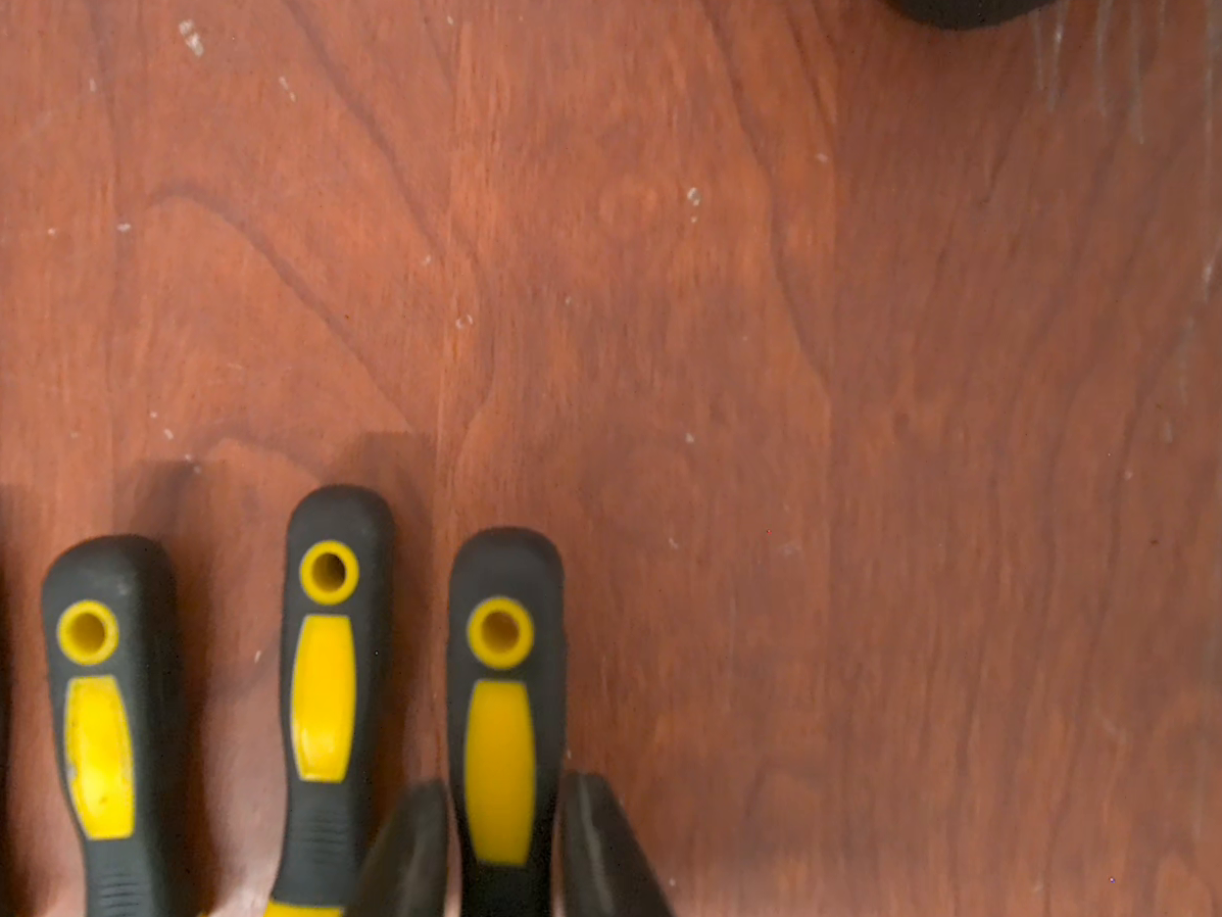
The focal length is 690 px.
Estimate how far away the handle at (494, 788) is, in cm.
9.1
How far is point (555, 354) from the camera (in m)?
0.113
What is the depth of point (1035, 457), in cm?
11.1
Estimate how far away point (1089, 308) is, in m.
0.113
